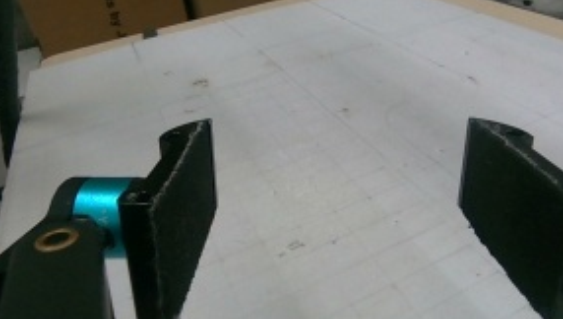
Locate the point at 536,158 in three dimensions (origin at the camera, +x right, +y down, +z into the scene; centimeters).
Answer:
(4.9, 0.0, 8.1)

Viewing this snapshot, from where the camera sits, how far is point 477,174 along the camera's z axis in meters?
0.103

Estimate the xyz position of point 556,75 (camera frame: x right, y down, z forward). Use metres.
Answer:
(0.234, -0.071, 0.352)

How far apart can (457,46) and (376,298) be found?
1.029 feet

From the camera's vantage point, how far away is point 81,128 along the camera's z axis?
378mm

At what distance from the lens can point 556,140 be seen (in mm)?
282

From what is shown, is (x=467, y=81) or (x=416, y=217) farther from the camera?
(x=467, y=81)

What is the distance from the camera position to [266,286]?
0.721ft

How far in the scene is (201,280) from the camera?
228 millimetres

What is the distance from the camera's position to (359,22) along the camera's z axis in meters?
0.511

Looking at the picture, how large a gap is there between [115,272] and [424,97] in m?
0.262

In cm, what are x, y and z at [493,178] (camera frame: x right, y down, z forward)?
(4.7, 0.4, 9.3)

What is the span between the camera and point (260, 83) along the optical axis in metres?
0.407

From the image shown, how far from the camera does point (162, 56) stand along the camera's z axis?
50.0cm

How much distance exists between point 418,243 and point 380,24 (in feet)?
1.123

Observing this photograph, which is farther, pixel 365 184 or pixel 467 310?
pixel 365 184

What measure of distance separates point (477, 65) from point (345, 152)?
0.177 m

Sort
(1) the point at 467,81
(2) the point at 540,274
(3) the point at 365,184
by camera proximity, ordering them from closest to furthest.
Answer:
(2) the point at 540,274, (3) the point at 365,184, (1) the point at 467,81

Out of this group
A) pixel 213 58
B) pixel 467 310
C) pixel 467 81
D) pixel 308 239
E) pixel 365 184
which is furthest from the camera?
pixel 213 58

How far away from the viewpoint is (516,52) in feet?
1.303

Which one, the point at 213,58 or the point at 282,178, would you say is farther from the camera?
the point at 213,58

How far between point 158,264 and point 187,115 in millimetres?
311

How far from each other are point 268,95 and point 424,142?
0.150 meters
